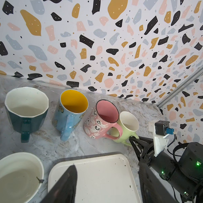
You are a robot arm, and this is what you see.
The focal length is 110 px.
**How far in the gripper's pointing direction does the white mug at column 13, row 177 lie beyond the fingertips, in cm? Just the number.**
10.8

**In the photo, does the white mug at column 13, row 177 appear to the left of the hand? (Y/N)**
Y

